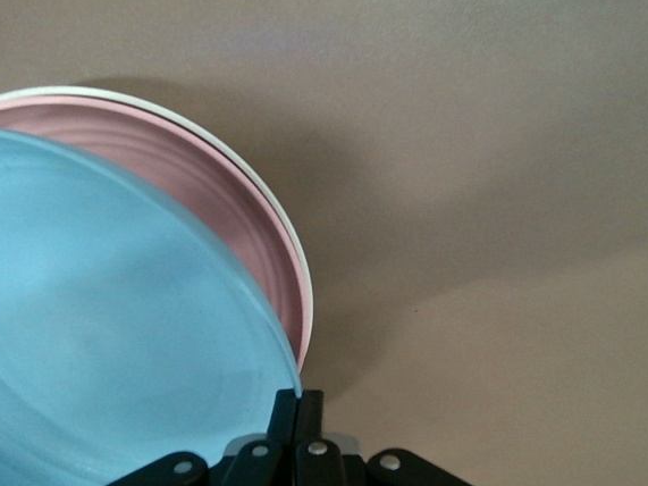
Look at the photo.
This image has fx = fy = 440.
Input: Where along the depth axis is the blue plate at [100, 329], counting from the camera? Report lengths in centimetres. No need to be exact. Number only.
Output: 18
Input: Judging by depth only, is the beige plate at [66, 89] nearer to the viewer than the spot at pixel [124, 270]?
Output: Nope.
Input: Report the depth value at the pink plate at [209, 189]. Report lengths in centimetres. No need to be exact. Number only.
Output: 19
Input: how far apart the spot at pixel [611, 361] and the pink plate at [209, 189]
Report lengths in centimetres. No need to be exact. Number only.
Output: 24
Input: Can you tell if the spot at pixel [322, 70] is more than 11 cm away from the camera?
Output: Yep.
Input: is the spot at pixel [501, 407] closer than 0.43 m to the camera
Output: Yep.
